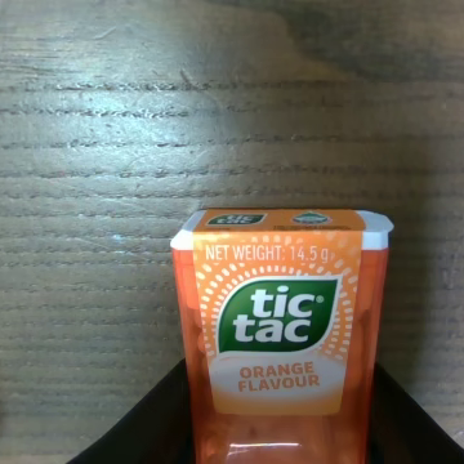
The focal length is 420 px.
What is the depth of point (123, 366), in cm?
9.1
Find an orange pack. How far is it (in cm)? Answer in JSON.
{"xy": [282, 268], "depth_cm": 6.9}
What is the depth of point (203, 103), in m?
0.08
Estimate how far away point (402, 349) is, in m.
0.09
